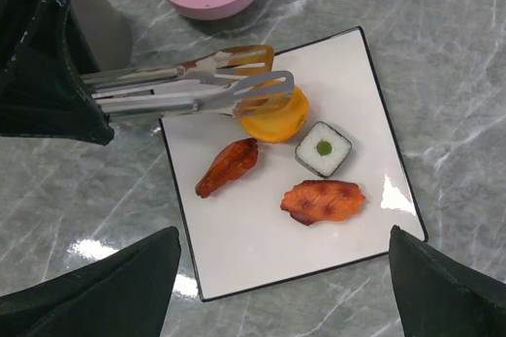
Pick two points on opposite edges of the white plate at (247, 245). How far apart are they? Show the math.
True size ~ 21.2 cm
Opposite edges: (180, 200), (392, 134)
Size in pixels = sqrt((392 - 180)**2 + (200 - 134)**2) = 222 px
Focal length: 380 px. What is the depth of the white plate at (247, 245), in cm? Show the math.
Depth = focal length * true size / size in pixels = 380 * 21.2 / 222 = 36.3 cm
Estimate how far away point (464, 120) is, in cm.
37.7
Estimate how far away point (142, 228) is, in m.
0.381
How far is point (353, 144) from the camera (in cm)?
36.5
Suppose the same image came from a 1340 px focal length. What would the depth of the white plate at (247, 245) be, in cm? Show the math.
Depth = focal length * true size / size in pixels = 1340 * 21.2 / 222 = 128.0 cm
